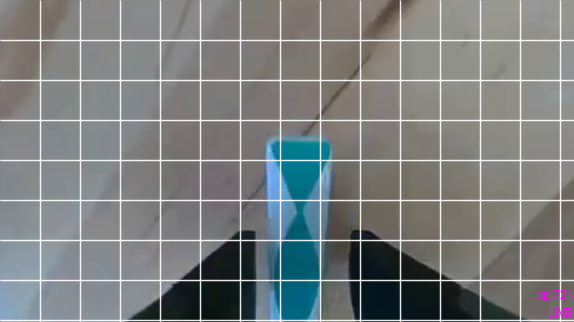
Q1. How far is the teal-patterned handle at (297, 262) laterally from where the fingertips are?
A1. Left: 0.002m.

